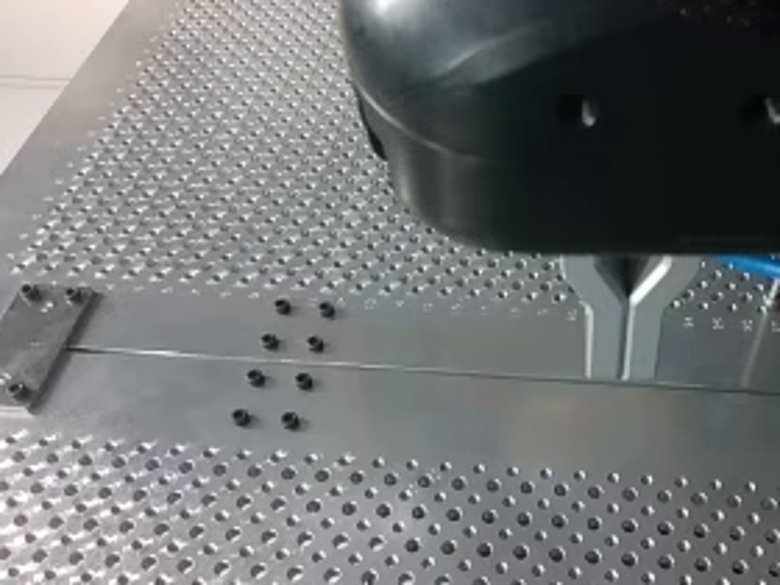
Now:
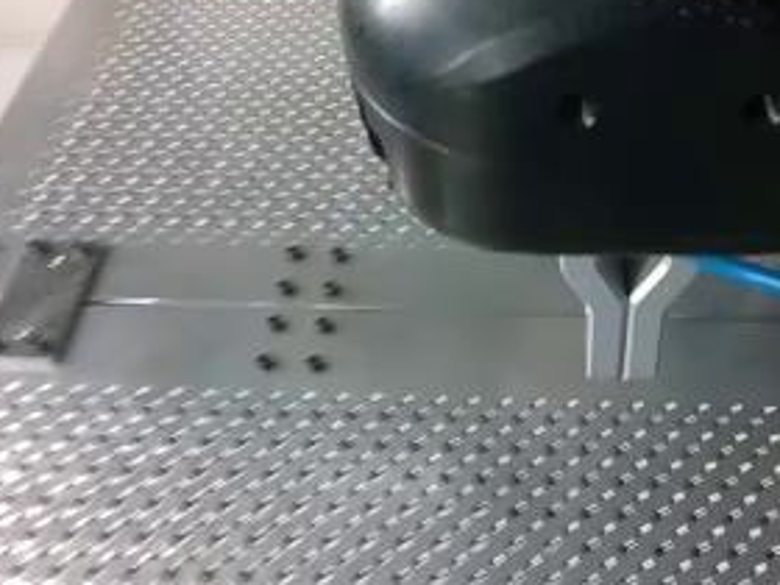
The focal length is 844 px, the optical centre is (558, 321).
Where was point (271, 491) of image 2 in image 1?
[234, 552]
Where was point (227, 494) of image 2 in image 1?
[189, 553]
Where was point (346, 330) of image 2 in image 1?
[327, 386]
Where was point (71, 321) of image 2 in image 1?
[52, 368]
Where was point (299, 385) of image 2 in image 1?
[273, 443]
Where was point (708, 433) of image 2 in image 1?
[687, 509]
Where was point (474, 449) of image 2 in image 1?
[446, 517]
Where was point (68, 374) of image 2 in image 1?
[43, 423]
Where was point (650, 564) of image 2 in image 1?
out of view
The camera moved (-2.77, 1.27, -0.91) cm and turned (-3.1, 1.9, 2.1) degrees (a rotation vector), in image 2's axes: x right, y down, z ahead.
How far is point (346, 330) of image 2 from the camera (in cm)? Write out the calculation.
Same point in image 1: (327, 386)
Lens distortion: small
Without the rotation = (327, 386) rotated by (3.1, -1.9, -2.1) degrees = (299, 350)
Disparity in x = 299 - 346 = -47 px
Pixels from centre = 299 - 558 = -259 px
Depth = (focal length * move right - pixels from centre * move ahead) / disparity = (844 * (-2.77) - (-259) * (-0.91)) / (-47) = (-2337.88 - 235.69) / (-47) = -2573.57 / (-47) = 54.8 cm
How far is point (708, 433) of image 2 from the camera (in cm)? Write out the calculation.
Same point in image 1: (687, 509)
Lens distortion: small
Without the rotation = (687, 509) rotated by (3.1, -1.9, -2.1) degrees = (663, 457)
Disparity in x = 663 - 708 = -45 px
Pixels from centre = 663 - 558 = 105 px
Depth = (focal length * move right - pixels from centre * move ahead) / disparity = (844 * (-2.77) - 105 * (-0.91)) / (-45) = (-2337.88 - (-95.55)) / (-45) = -2242.33 / (-45) = 49.8 cm
